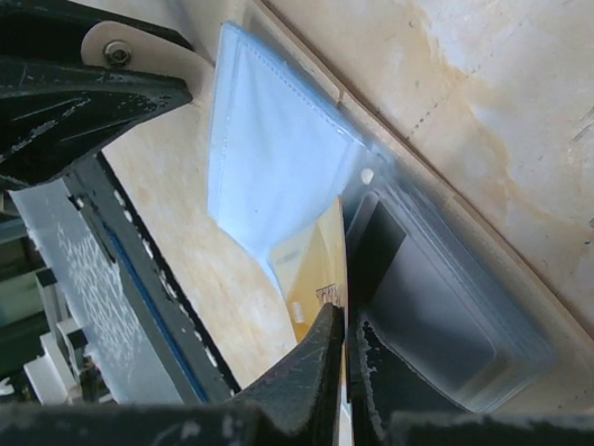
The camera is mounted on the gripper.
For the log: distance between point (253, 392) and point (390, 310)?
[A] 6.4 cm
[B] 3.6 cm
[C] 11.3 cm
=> [A]
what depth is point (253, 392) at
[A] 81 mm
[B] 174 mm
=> [A]
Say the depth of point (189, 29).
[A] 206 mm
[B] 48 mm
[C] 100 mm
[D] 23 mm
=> [A]
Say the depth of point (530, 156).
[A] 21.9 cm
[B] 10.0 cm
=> [B]
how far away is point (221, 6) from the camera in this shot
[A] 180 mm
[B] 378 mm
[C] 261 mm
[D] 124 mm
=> [A]
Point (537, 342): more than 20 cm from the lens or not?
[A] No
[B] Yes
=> [A]
